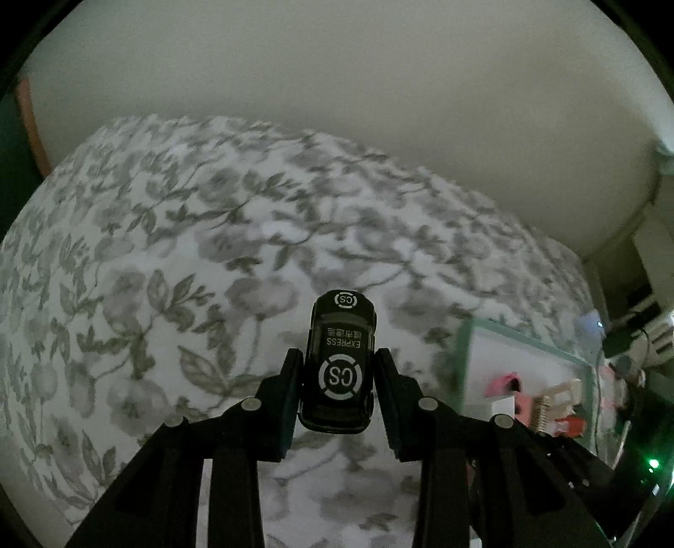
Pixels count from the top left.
(1) What would you say the width of the black toy car is (mm)?
Solution: 31 mm
